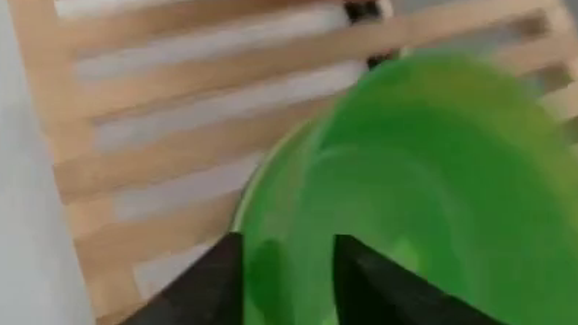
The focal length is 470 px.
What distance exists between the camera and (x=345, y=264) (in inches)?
3.64

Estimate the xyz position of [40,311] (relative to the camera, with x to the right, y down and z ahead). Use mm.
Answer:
(-160, 96, 288)

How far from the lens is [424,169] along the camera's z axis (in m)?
0.152

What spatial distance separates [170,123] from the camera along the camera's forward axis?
1.149 ft

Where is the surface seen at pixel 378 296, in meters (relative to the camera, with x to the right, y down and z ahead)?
(0.014, 0.021, 0.077)

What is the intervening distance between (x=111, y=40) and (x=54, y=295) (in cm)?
20.0

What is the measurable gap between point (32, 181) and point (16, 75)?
0.264ft

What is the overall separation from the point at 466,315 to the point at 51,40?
0.530 feet

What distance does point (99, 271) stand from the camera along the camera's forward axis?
150 mm

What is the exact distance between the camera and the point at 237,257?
0.091 m

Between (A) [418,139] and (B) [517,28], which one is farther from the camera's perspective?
(B) [517,28]

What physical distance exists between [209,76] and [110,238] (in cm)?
7.0

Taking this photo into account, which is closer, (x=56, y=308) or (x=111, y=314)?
(x=111, y=314)

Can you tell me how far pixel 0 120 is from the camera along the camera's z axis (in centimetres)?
31.3

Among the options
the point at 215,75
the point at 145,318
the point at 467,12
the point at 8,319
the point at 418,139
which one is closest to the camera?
the point at 145,318

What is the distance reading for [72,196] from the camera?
6.05 inches

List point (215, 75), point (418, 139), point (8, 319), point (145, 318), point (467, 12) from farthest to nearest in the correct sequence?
1. point (8, 319)
2. point (467, 12)
3. point (215, 75)
4. point (418, 139)
5. point (145, 318)

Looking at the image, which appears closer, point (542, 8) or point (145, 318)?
point (145, 318)

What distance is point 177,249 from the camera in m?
0.158

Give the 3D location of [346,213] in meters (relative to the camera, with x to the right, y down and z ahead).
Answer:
(0.016, 0.015, 0.140)

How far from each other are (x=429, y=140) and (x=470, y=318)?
86 millimetres

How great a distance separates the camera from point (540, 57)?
0.234 metres

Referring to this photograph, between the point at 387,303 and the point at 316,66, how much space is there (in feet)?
0.436
